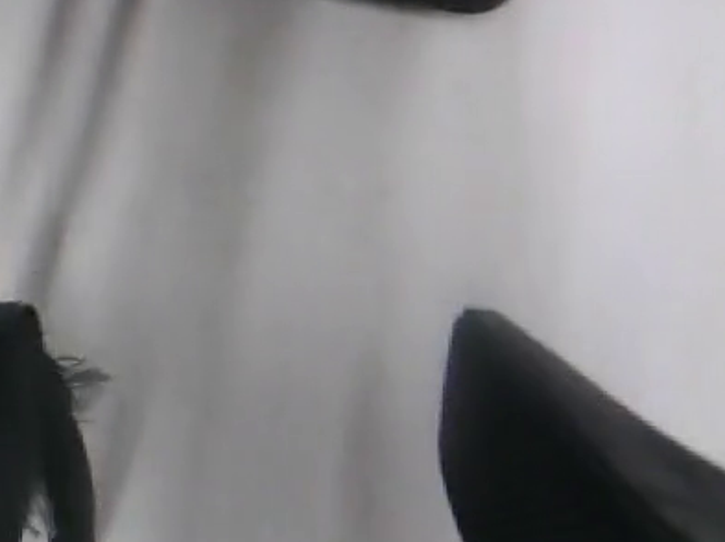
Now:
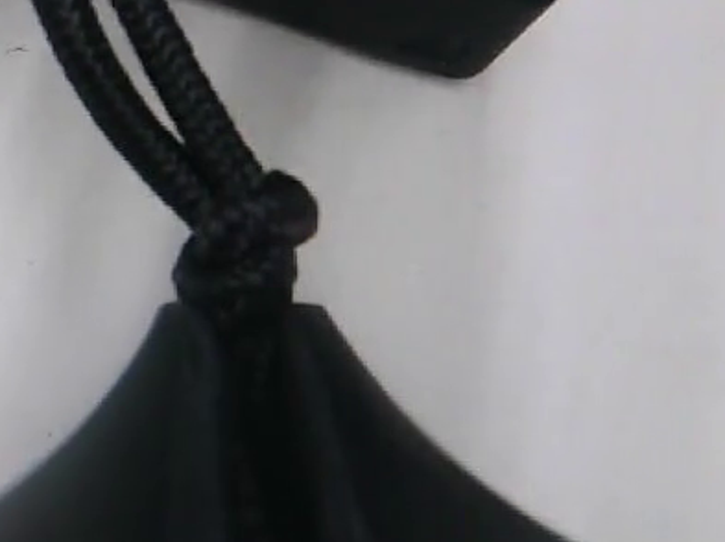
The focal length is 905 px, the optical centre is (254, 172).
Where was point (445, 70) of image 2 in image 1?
[455, 5]
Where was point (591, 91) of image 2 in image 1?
[659, 3]
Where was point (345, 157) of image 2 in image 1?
[330, 137]
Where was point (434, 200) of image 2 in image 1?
[452, 181]
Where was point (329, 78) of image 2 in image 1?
[300, 29]
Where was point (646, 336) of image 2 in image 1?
out of view
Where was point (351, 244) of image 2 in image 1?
[345, 254]
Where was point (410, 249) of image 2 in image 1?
[424, 253]
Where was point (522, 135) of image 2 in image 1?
[568, 77]
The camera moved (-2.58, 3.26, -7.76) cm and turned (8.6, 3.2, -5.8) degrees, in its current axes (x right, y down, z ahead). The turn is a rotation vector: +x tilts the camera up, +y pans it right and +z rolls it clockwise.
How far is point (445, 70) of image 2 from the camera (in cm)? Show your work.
Match in image 1: (455, 5)
Lens distortion: small
Corrected for the turn = (455, 5) rotated by (-8.6, -3.2, 5.8) degrees = (409, 162)
Shift in y = 162 - 70 = 92 px
Pixels from centre = 162 - 172 = -10 px
Depth = (focal length * move down - pixels from centre * move ahead) / shift = (905 * 3.26 - (-10) * (-7.76)) / 92 = (2950.3 - 77.6) / 92 = 2872.7 / 92 = 31.2 cm
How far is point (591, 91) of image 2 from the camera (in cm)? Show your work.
Match in image 1: (659, 3)
Lens distortion: small
Corrected for the turn = (659, 3) rotated by (-8.6, -3.2, 5.8) degrees = (603, 180)
Shift in y = 180 - 91 = 89 px
Pixels from centre = 180 - 172 = 8 px
Depth = (focal length * move down - pixels from centre * move ahead) / shift = (905 * 3.26 - 8 * (-7.76)) / 89 = (2950.3 - (-62.08)) / 89 = 3012.38 / 89 = 33.8 cm
